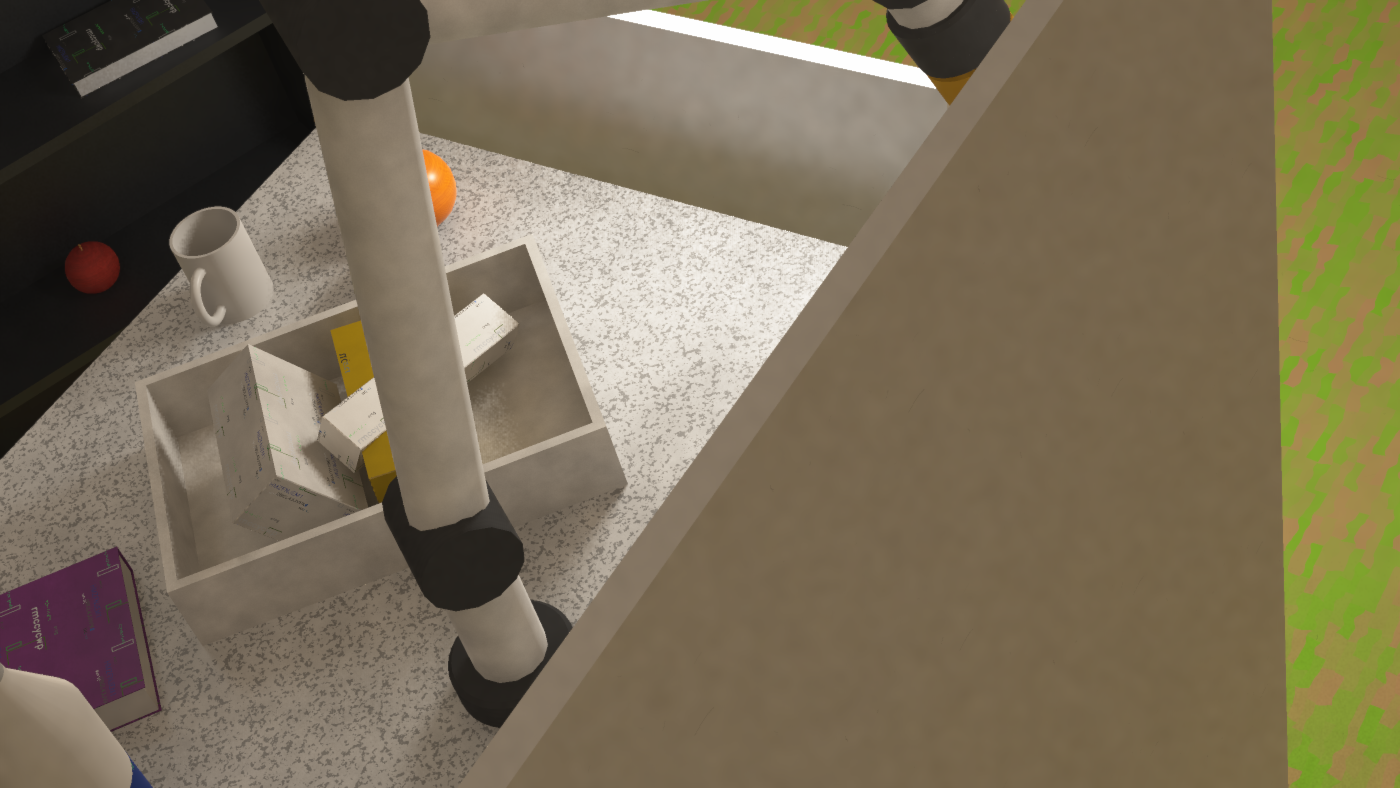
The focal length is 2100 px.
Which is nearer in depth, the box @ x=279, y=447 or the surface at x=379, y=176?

I'd say the surface at x=379, y=176.

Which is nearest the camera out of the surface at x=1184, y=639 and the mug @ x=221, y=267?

The nearer one is the surface at x=1184, y=639.

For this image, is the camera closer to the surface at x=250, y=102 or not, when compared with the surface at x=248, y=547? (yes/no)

No

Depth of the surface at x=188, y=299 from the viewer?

The camera is 2.06m from the surface at x=188, y=299.

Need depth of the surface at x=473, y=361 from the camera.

It's 1.84m away.

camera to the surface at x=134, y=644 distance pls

About 1.73m from the camera.

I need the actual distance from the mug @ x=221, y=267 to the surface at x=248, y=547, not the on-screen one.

Somewhere around 0.30m.

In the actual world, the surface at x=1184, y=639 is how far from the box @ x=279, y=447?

They're about 0.76m apart.

